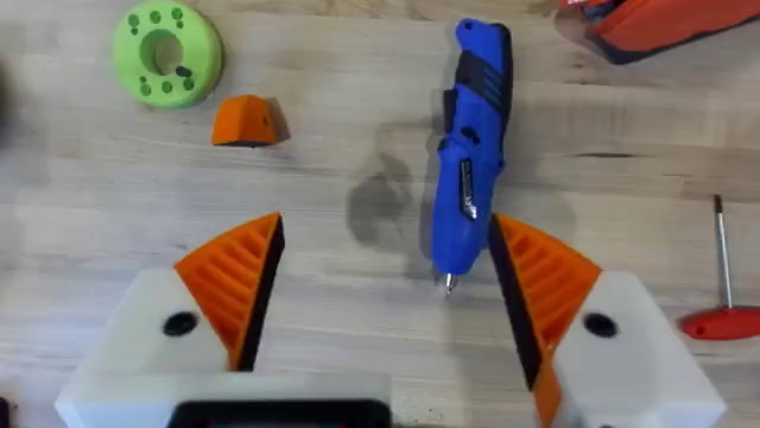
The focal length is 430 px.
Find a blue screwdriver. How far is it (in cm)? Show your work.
Position in the image: (479, 96)
Opposite edges: (461, 274), (484, 23)
Size in pixels = √((484 − 461)² + (274 − 23)²) = 252 px
True size ≈ 19.7 cm
Distance = focal length × true size ÷ size in pixels = 430 × 19.7 ÷ 252 = 33.6 cm
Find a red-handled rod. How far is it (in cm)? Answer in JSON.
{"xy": [729, 322], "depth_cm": 37.1}
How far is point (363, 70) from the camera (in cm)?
37.5
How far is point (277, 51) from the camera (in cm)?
37.7
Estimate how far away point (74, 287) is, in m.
0.416
